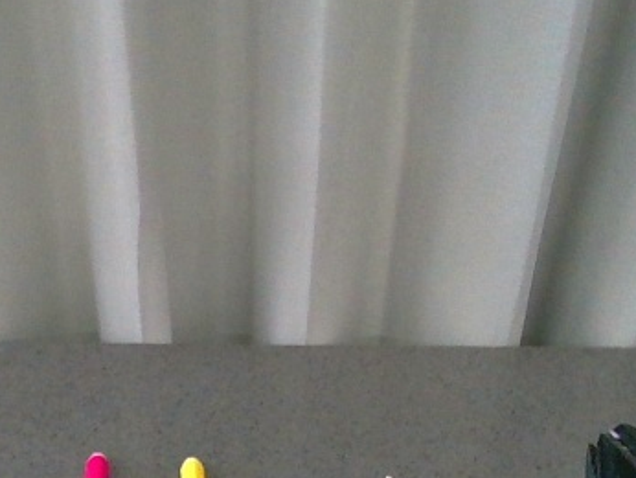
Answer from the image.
The point at (565, 67) to the point at (499, 342), how far, in meters? Round it. Answer in a sentence. My estimate is 0.25 m.
Looking at this photo, what's the depth of the point at (317, 41), in meters? Round it. Tell me briefly. Roughly 0.54 m.
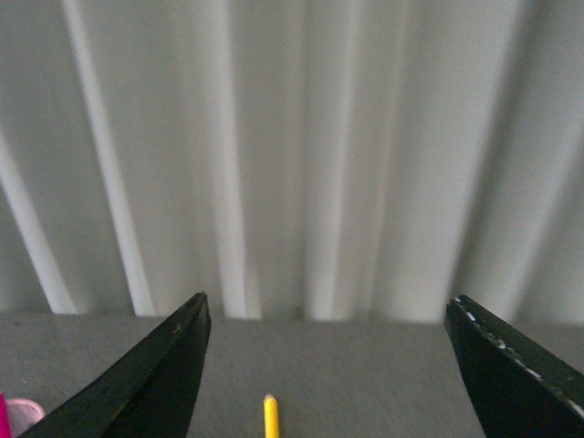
The point at (494, 31) to the point at (322, 130), how far, in meters? Round it. Answer in a sentence. My estimate is 0.23 m.
Looking at this photo, what's the depth of the point at (555, 284), in meters? Round it. Tell me briefly. Roughly 0.55 m.
